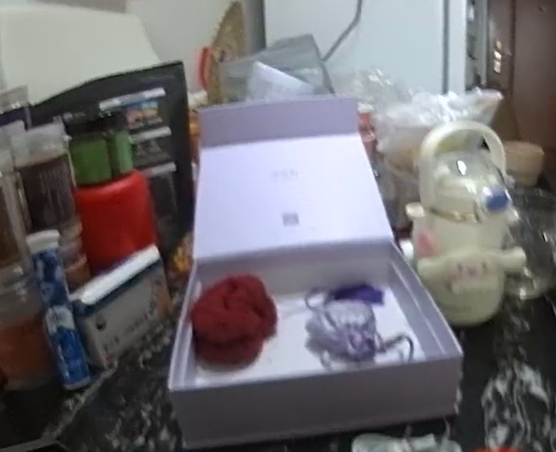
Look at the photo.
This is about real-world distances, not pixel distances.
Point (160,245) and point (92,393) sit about 26 centimetres from each other.
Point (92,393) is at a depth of 43 centimetres.
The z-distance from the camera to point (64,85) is 70 centimetres.
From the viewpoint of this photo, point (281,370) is 43 centimetres away.
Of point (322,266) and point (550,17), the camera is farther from point (550,17).
